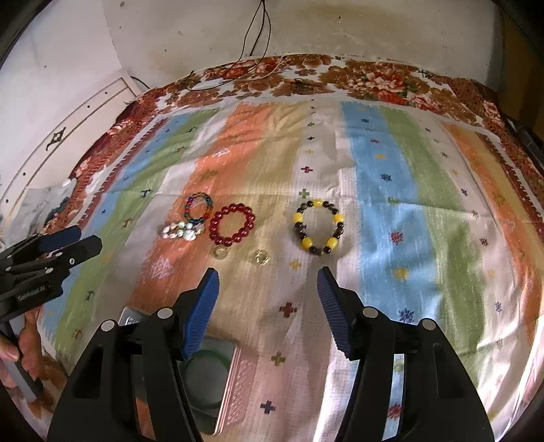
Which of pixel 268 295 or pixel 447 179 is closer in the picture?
pixel 268 295

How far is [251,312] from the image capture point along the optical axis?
0.23 metres

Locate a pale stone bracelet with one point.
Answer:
(181,232)

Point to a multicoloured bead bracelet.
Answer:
(187, 207)

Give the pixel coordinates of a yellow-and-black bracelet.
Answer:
(308,243)

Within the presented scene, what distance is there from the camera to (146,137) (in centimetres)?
59.4

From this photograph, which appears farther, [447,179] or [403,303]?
[447,179]

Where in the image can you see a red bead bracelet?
[215,224]

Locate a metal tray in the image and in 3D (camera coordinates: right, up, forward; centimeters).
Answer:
(235, 385), at (-2.9, -13.3, 13.2)

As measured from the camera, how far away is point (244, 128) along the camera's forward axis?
48.4 cm

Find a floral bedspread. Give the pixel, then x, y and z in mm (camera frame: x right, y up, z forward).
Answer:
(373, 79), at (385, 541, 581)

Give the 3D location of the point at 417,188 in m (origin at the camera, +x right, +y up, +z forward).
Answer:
(0.253, 0.059, 0.295)

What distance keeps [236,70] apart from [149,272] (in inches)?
36.31

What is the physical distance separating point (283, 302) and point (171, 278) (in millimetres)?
160

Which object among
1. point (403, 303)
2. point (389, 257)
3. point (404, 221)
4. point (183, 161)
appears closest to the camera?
point (403, 303)

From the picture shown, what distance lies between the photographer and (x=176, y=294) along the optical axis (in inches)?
9.86

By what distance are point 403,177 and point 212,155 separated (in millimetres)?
388

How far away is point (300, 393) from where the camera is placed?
6.13 inches

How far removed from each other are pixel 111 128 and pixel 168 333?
1.12 meters

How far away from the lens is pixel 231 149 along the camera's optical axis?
433 mm

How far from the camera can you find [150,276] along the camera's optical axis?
0.27m

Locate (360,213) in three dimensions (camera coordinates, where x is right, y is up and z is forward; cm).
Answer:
(13.0, 1.4, 28.3)

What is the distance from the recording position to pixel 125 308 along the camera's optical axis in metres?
0.17
